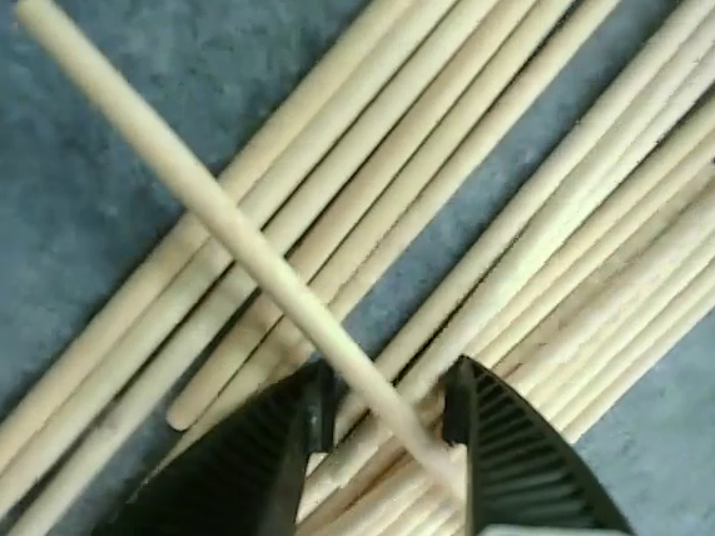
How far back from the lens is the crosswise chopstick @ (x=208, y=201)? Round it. 10 cm.
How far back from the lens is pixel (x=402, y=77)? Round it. 11 cm.
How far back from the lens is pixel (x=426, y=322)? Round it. 13 cm.
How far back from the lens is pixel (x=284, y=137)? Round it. 11 cm.
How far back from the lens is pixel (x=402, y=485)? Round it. 14 cm.
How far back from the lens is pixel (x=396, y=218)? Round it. 12 cm.
